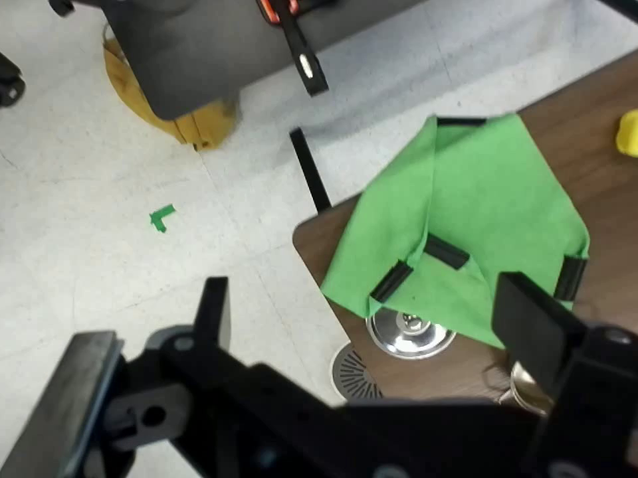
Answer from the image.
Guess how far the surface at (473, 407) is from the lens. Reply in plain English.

That's 9.8 centimeters.

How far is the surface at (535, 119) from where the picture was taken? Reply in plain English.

Approximately 46.9 centimeters.

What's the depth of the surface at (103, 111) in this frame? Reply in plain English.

122.2 centimeters.

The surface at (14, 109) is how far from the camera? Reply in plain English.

Roughly 123.1 centimeters.

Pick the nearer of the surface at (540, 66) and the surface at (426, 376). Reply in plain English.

Looks like the surface at (426, 376).

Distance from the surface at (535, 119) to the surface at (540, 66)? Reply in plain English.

I get 76.7 centimeters.

